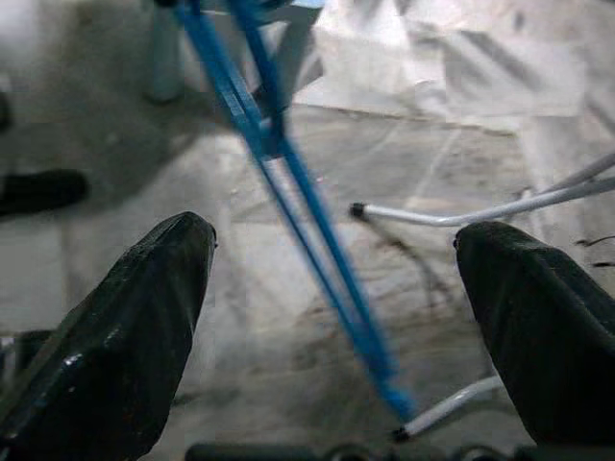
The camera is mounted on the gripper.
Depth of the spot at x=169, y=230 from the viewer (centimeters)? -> about 8.4 cm
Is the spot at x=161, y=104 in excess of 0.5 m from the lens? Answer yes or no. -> yes
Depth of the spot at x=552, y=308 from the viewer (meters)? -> about 0.066 m
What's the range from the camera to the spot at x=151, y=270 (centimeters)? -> about 7.0 cm
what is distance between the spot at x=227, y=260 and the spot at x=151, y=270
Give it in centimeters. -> about 73.2 cm
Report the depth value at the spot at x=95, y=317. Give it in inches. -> about 2.4 in
